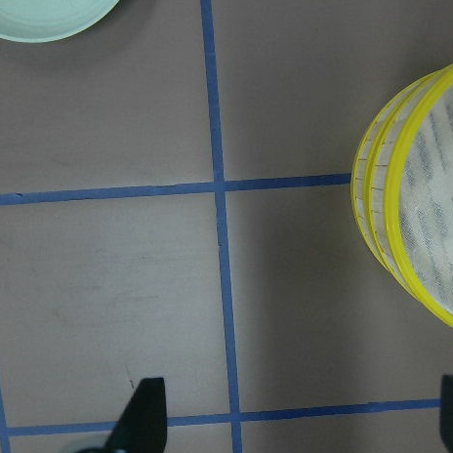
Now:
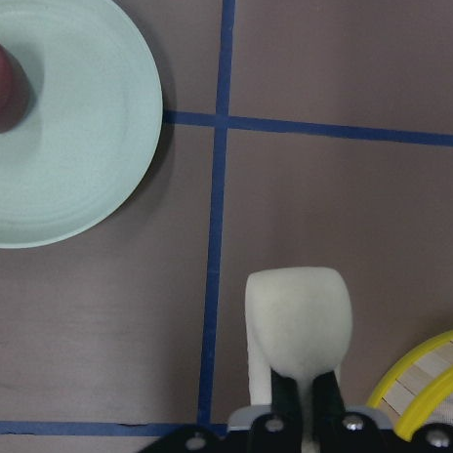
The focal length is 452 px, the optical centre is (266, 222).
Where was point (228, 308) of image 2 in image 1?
[227, 84]
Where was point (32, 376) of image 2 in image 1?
[82, 154]
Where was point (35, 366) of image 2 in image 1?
[83, 146]
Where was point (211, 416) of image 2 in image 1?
[224, 175]
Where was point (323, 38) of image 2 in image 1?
out of view
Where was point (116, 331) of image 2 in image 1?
[140, 112]
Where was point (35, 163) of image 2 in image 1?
out of view
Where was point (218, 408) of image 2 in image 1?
[229, 168]
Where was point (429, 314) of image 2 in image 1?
[400, 73]
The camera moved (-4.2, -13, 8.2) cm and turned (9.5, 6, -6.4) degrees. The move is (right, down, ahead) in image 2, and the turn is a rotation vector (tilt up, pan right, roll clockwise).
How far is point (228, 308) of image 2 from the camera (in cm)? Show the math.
Same point in image 1: (227, 84)
Lens distortion: small
Corrected for the turn = (227, 84) rotated by (-9.5, -6, 6.4) degrees = (192, 155)
Parallax in y = 155 - 308 = -153 px
Pixels from centre = 155 - 222 = -67 px
Depth = (focal length * move down - pixels from centre * move ahead) / parallax = (452 * (-13) - (-67) * 8.2) / (-153) = (-5876 - (-549.4)) / (-153) = -5326.6 / (-153) = 34.8 cm
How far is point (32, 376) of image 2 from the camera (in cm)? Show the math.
Same point in image 1: (82, 154)
Lens distortion: small
Corrected for the turn = (82, 154) rotated by (-9.5, -6, 6.4) degrees = (33, 205)
Parallax in y = 205 - 376 = -171 px
Pixels from centre = 205 - 222 = -17 px
Depth = (focal length * move down - pixels from centre * move ahead) / parallax = (452 * (-13) - (-17) * 8.2) / (-171) = (-5876 - (-139.4)) / (-171) = -5736.6 / (-171) = 33.5 cm
